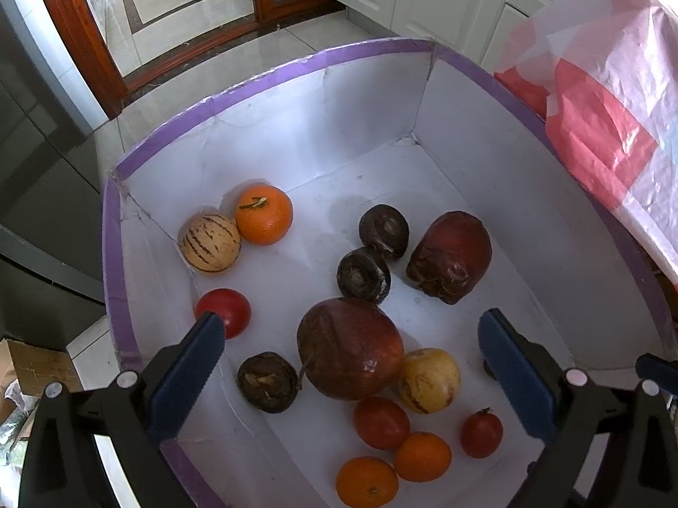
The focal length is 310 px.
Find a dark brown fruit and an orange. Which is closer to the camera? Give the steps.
Dark brown fruit: pixel (268, 381), depth ≈ 17.3 cm
Orange: pixel (264, 214), depth ≈ 21.0 cm
Depths: 17.3 < 21.0
Answer: dark brown fruit
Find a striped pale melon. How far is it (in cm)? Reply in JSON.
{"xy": [211, 243], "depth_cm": 19.3}
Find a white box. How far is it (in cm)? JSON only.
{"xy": [274, 133], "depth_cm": 20.3}
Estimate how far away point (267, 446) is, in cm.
15.8
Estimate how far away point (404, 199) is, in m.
0.260
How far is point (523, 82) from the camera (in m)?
0.148
